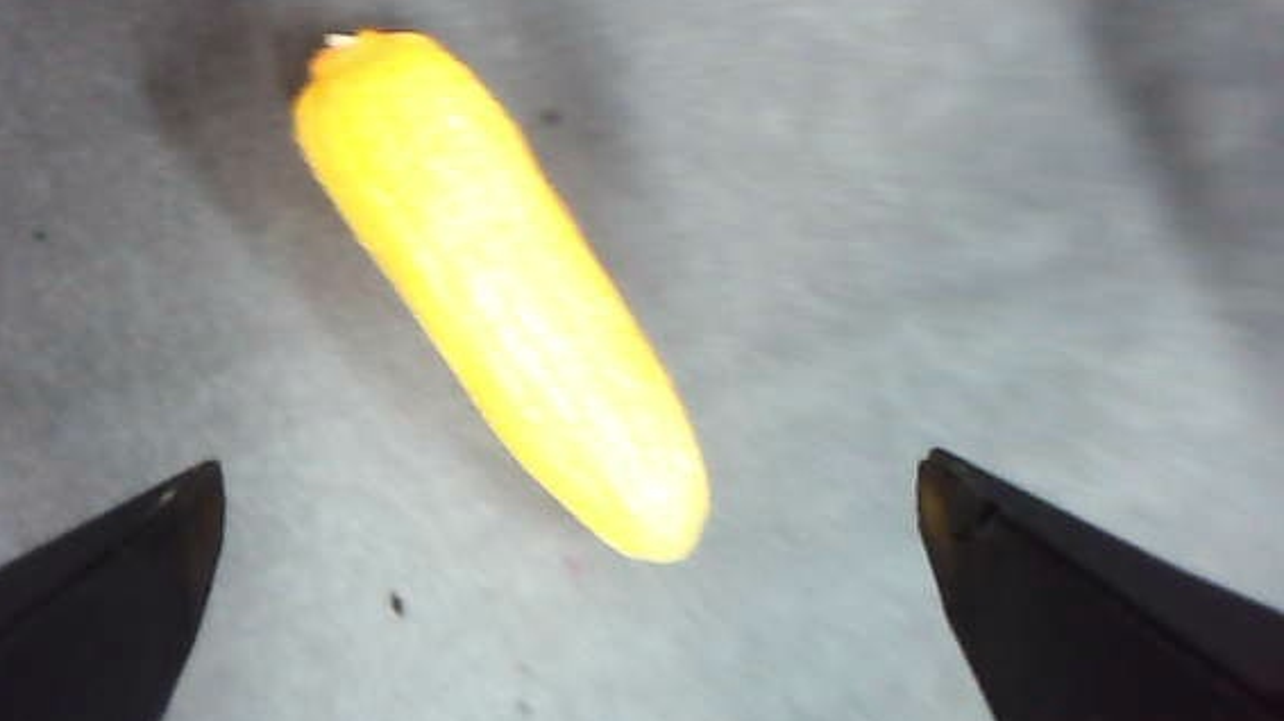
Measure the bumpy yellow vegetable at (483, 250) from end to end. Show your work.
Actual size ≈ 13.6 cm
Edge pixels: (341, 37), (686, 554)
Size in pixels = √((686 - 341)² + (554 - 37)²) = 622 px
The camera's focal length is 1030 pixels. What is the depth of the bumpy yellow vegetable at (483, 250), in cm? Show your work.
Distance = focal length · actual size / size in pixels = 1030 · 13.6 / 622 = 22.5 cm
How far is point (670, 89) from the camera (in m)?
0.272
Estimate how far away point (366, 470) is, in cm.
23.8
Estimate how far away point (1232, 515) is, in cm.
32.5
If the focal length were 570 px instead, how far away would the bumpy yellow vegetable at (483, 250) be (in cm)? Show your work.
Distance = focal length · actual size / size in pixels = 570 · 13.6 / 622 = 12.5 cm
